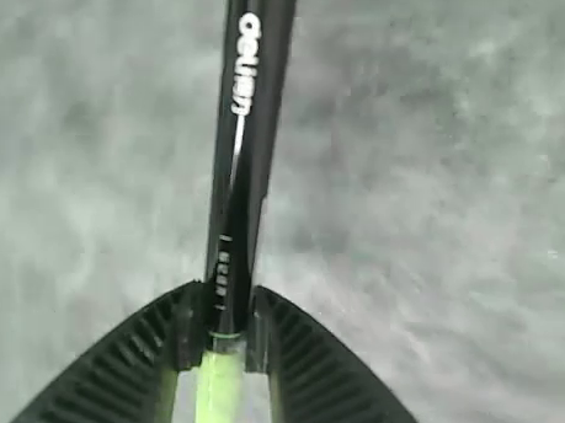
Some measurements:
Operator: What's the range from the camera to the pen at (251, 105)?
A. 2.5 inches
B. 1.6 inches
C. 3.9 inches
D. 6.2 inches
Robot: C.
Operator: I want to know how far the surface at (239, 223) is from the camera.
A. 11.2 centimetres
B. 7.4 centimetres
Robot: A.
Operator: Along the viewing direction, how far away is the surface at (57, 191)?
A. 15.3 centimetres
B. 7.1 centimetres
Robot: A.
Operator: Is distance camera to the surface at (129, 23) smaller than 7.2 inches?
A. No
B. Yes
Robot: B.
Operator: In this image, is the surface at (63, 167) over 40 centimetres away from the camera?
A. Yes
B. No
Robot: B.
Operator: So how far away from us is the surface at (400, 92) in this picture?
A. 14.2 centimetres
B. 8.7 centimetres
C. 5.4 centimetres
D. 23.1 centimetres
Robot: A.
